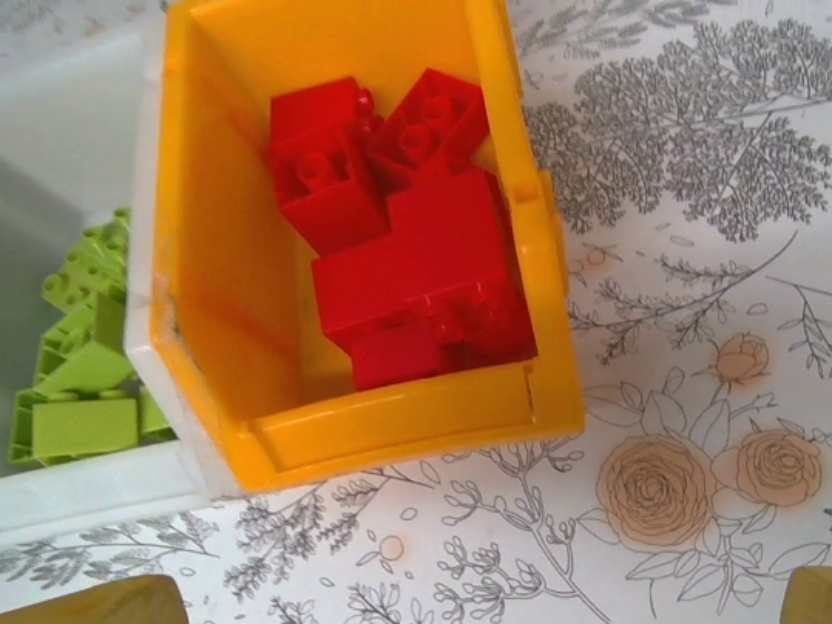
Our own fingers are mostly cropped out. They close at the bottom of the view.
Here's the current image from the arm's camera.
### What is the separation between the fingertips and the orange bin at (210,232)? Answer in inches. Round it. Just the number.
7

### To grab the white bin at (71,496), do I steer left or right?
left

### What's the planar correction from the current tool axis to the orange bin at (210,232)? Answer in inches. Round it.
left 4, up 1

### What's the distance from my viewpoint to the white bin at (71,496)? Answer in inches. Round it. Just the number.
9

